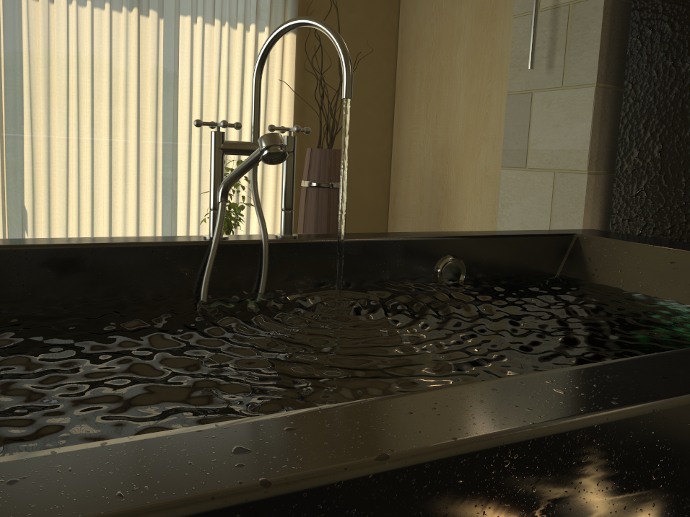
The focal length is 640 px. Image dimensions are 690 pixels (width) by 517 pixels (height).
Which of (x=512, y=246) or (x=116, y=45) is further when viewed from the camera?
(x=116, y=45)

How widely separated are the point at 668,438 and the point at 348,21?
143 inches

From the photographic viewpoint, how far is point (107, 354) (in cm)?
93

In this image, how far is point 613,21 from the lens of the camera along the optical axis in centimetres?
225

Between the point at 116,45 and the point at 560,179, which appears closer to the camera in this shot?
the point at 560,179

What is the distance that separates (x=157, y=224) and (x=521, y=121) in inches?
76.1

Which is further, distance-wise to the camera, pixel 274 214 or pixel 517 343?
pixel 274 214

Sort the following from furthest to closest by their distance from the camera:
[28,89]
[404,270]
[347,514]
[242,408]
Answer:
[28,89], [404,270], [242,408], [347,514]

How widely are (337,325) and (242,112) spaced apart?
8.57 feet

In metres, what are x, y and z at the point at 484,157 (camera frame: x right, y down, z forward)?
(0.72, -0.52, 3.29)

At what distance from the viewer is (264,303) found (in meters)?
1.27

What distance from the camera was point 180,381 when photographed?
32.5 inches

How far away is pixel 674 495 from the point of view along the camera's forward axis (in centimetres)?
54

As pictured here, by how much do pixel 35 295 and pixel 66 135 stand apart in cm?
222

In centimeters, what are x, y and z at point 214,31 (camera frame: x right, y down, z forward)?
(-70, -122, 340)

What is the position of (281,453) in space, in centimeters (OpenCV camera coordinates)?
(-4, 12, 40)

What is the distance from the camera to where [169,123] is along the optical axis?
3.37 metres

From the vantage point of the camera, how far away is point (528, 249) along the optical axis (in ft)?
5.72

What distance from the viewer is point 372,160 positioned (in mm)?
4008

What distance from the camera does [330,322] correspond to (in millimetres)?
1151

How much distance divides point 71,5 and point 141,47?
361 mm

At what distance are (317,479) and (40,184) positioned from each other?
3144 mm

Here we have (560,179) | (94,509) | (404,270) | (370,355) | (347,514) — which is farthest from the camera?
(560,179)
